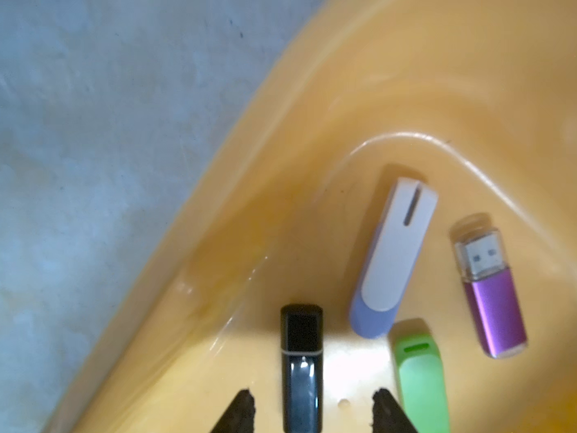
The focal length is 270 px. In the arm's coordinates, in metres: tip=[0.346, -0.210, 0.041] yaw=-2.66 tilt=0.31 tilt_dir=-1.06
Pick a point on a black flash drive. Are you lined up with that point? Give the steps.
Black flash drive: pixel (301, 318)
Spot straight below the gripper: (320, 372)
Offset right in the image ≈ -0.008 m
Offset up in the image ≈ 0.021 m
Image right, in the arm's axes = (cos(yaw), sin(yaw)) = (cos(-2.66), sin(-2.66)) = (-0.886, -0.463)
Image up, in the arm's axes = (-sin(yaw), cos(yaw)) = (0.463, -0.886)
Move = offset right × image right + offset up × image up = -0.008 × (-0.886, -0.463) + 0.021 × (0.463, -0.886) = (0.017, -0.015) m
New position = tip + move = (0.346, -0.210) + (0.017, -0.015) = (0.363, -0.225) m
Length of the move = √(0.017² + (-0.015)²) = 0.023 m
Lined up (within 0.02 m)? 0.023 ≥ 0.02, so no
